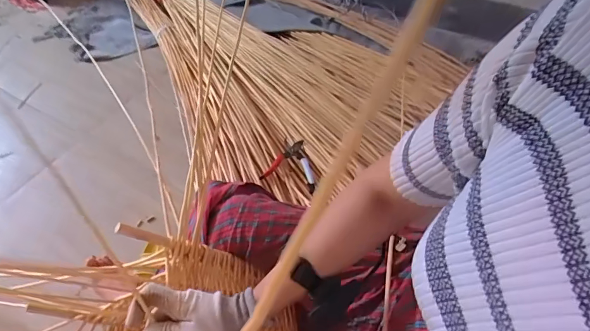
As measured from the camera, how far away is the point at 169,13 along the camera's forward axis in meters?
1.863

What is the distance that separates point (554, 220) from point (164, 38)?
173.2cm

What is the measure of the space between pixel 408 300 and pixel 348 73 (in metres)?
1.133

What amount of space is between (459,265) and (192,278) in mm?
411

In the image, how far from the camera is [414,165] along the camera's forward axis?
38.1 cm

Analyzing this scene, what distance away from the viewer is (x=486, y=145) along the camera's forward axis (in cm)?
29.5

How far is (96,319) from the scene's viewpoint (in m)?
0.765

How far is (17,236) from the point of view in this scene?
3.681ft

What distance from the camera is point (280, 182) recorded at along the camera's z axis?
1.080 metres

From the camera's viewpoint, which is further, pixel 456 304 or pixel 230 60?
pixel 230 60

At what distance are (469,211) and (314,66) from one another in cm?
125.5

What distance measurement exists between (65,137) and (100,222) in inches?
18.26

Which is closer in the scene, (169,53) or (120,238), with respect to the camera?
(120,238)

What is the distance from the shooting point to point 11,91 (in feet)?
5.341

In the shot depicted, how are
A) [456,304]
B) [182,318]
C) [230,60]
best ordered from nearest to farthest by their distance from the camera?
[456,304] < [182,318] < [230,60]

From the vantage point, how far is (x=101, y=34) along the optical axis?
1926 mm

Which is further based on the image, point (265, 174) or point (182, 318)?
point (265, 174)

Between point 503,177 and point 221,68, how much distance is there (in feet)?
4.552

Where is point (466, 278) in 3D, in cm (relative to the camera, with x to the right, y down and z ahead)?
(12.2, 8.0, 27.0)

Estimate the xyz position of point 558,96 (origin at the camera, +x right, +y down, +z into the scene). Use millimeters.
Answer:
(162, -42, 235)

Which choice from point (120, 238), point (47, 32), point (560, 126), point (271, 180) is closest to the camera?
point (560, 126)

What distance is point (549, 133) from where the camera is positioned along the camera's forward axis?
0.778ft

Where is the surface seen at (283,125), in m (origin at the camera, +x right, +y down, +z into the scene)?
(-0.038, -0.132, 1.250)
